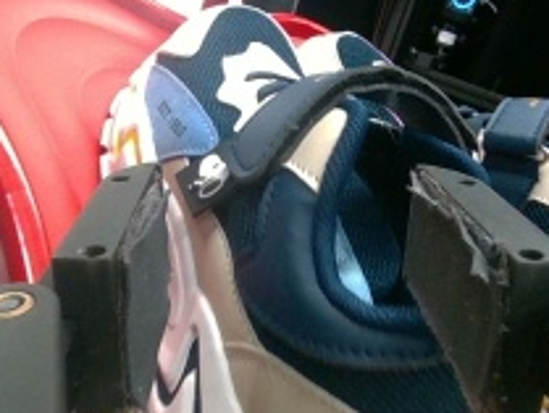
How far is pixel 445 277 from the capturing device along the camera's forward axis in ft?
0.312

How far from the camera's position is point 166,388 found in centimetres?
15.4

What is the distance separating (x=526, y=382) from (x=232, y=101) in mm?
141

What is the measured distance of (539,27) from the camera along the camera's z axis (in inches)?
52.55

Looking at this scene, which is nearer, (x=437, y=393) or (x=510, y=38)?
(x=437, y=393)

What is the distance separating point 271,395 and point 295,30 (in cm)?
28.0

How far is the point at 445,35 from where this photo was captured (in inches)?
56.94

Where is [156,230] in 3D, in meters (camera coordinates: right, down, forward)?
(-0.019, 0.004, 0.092)

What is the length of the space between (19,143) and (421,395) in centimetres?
15.0

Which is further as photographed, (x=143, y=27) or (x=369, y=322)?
(x=143, y=27)

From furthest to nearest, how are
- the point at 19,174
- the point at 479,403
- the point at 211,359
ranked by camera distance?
the point at 19,174, the point at 211,359, the point at 479,403

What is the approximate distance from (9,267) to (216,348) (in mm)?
68

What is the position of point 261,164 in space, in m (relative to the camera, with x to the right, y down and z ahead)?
(-0.004, -0.011, 0.149)

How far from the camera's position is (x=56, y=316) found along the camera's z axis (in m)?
0.070

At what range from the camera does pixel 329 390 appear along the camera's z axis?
4.91 inches

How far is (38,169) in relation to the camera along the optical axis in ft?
0.621

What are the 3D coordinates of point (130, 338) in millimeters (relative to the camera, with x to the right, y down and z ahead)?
(-21, 19, 81)

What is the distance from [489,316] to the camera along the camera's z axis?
0.081 meters

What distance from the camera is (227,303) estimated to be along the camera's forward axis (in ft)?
0.479

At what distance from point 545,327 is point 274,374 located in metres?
0.069

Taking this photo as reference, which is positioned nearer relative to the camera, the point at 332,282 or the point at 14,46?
the point at 332,282

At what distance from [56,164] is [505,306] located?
0.539 feet

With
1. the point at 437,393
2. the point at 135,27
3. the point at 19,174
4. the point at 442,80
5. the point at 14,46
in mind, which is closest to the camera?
the point at 437,393
